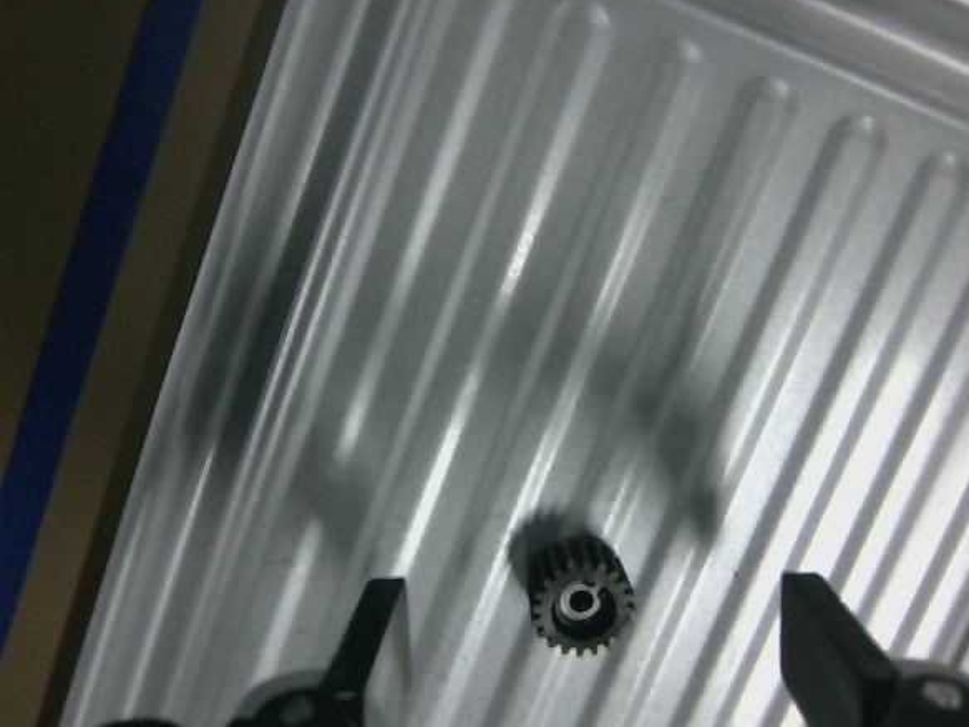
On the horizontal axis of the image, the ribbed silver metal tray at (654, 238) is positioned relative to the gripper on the right.
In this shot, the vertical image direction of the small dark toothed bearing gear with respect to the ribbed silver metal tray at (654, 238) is down.
